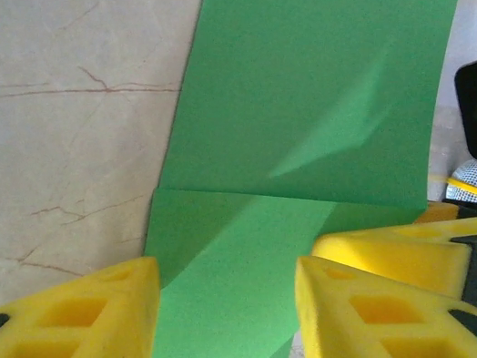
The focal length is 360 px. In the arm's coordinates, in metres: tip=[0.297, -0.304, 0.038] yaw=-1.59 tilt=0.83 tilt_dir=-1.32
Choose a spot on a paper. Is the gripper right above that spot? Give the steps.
Paper: pixel (227, 249)
Going straight down, the gripper lands at: (193, 256)
Gap right in the picture ≈ 0.011 m
Gap up in the picture ≈ -0.002 m
Picture right, in the arm's axes = (cos(yaw), sin(yaw)) = (cos(-1.59), sin(-1.59)) = (-0.019, -1.000)
Picture up, in the arm's axes = (-sin(yaw), cos(yaw)) = (1.000, -0.019)
Move = gap right × picture right + gap up × picture up = 0.011 × (-0.019, -1.000) + (-0.002) × (1.000, -0.019) = (-0.002, -0.011) m
Target = tip + move = (0.297, -0.304) + (-0.002, -0.011) = (0.295, -0.315) m
Distance to move = √((-0.002)² + (-0.011)²) = 0.011 m
Lined up (within 0.02 m)? 0.011 < 0.02, so yes
